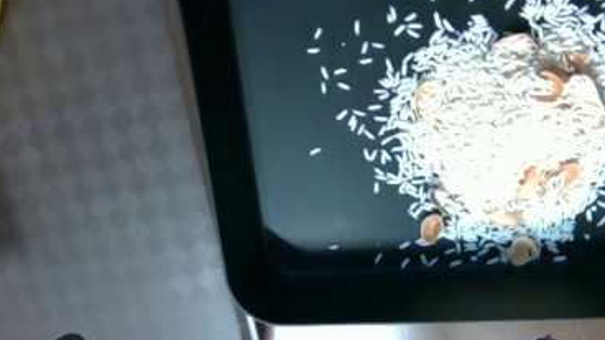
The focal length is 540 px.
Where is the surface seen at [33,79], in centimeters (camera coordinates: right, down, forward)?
(-14.7, -4.9, 29.3)

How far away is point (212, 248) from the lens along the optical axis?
11.75 inches

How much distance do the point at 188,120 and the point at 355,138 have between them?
3.50 inches

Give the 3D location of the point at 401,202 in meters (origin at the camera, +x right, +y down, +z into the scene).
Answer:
(0.051, 0.017, 0.271)

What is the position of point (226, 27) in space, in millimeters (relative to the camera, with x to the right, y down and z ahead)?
(-37, -70, 264)

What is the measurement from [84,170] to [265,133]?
0.11 meters

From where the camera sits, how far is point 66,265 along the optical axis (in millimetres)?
318

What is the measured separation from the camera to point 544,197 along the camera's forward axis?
0.829 feet

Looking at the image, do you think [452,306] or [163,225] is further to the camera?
[163,225]

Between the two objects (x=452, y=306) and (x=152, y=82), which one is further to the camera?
(x=152, y=82)

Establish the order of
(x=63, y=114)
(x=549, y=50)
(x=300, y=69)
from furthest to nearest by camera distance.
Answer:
(x=63, y=114) > (x=300, y=69) > (x=549, y=50)

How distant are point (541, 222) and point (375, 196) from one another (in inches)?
3.21

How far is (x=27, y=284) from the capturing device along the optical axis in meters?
0.33

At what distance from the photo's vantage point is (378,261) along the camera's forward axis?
11.09 inches

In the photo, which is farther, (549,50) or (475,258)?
(475,258)

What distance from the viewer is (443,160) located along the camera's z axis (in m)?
0.26

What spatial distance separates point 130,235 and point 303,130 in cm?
12.0

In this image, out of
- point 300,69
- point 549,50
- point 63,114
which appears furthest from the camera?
point 63,114

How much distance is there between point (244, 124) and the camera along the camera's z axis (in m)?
0.28

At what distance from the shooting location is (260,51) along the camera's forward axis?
0.27 m

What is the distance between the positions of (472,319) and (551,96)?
107 mm

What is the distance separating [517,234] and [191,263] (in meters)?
0.18

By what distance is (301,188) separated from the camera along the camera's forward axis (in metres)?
0.28
